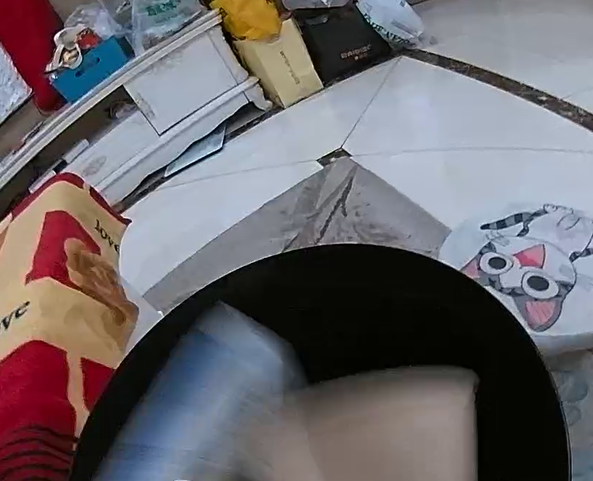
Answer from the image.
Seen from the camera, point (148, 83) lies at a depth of 1.593 meters.
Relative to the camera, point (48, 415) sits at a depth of 0.207 meters.
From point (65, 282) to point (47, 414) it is 0.144 meters.
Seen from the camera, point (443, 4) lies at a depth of 2.308 meters.
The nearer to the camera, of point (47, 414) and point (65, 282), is point (47, 414).
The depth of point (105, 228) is 0.524 meters.
